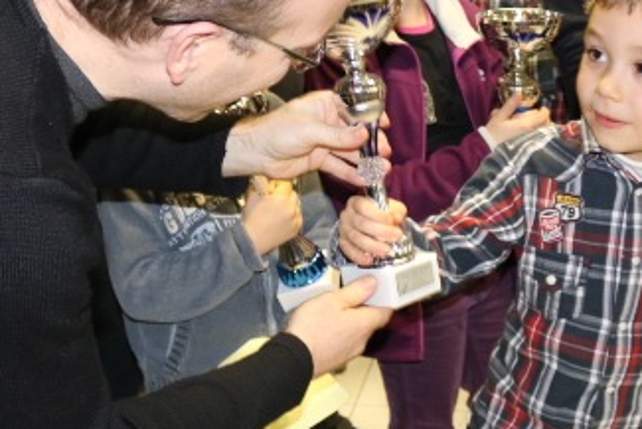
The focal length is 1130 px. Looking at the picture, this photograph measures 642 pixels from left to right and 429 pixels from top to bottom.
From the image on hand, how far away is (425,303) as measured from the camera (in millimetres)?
2069

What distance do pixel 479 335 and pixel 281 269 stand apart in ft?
2.41

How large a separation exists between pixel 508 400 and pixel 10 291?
95 cm

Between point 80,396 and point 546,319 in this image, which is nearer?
point 80,396

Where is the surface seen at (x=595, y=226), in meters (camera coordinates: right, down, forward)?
(0.39, 0.02, 1.64)

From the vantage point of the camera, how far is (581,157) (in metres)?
1.65

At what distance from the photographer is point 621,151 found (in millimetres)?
1634

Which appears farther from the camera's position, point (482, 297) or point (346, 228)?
point (482, 297)

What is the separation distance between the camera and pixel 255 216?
1.62 meters

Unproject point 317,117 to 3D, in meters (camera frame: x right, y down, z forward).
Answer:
(-0.01, -0.13, 1.54)

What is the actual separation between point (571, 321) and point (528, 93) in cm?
43

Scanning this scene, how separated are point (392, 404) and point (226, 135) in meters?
0.82

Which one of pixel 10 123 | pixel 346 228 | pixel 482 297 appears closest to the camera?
pixel 10 123

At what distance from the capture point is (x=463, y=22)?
212 cm

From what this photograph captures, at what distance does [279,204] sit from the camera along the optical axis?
1.63 m

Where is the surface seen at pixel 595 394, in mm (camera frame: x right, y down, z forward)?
(394, 258, 1655)

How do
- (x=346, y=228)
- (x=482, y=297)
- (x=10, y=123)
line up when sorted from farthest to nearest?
(x=482, y=297), (x=346, y=228), (x=10, y=123)

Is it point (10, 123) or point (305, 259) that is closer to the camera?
point (10, 123)

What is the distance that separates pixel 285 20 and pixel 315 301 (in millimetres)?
444

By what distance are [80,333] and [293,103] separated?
2.01 ft

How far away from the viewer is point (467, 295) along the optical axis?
7.11 ft

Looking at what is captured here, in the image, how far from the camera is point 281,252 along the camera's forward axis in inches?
66.5

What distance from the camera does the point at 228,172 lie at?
62.5 inches
